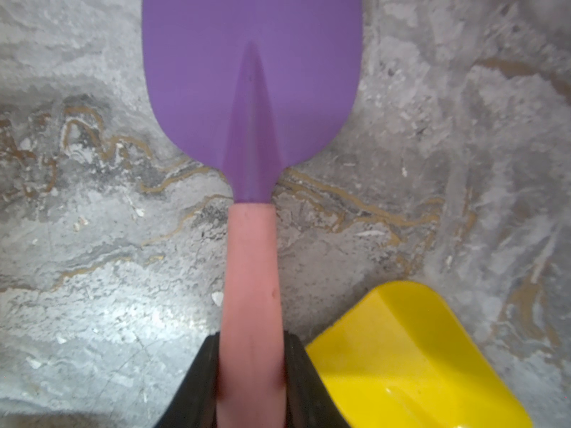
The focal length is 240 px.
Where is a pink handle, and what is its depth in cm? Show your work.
Position in the image: (251, 378)
Edges: (222, 315), (281, 315)
Apparent size = 281 - 222 = 59 px
Real size ~ 1.8 cm
Depth = focal length * real size / apparent size = 240 * 1.8 / 59 = 7.3 cm
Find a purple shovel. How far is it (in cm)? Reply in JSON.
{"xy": [253, 66], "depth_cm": 8.3}
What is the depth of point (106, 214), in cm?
10.2
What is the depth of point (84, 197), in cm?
10.1
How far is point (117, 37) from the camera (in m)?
0.091
